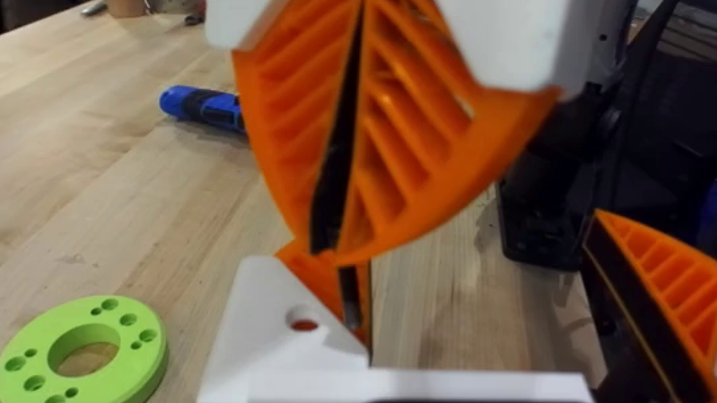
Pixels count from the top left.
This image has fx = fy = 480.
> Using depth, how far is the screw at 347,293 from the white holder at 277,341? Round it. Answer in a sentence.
My estimate is 3 cm.
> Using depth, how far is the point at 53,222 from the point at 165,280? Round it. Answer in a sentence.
My estimate is 13 cm.
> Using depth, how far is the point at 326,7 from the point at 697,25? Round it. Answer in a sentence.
My estimate is 112 cm.
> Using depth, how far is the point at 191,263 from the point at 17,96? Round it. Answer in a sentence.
My estimate is 38 cm.
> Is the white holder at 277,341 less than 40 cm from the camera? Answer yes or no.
Yes.
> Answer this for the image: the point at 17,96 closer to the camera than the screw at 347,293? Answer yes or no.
No.
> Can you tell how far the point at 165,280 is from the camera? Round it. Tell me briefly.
Close to 39 cm.
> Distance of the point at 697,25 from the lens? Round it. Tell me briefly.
Close to 96 cm.
